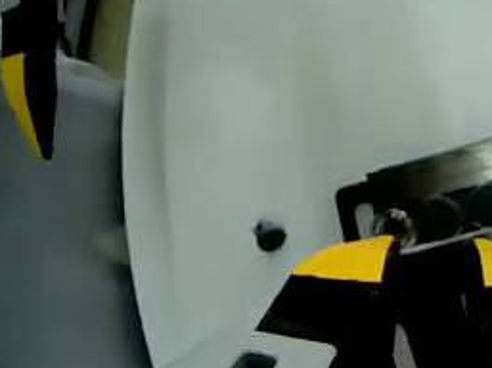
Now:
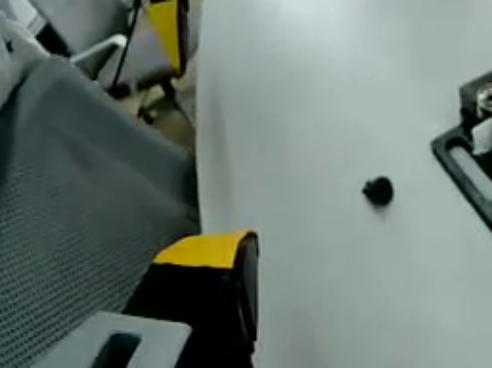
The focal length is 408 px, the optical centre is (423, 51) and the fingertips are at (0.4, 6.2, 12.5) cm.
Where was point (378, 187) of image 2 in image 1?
[270, 238]
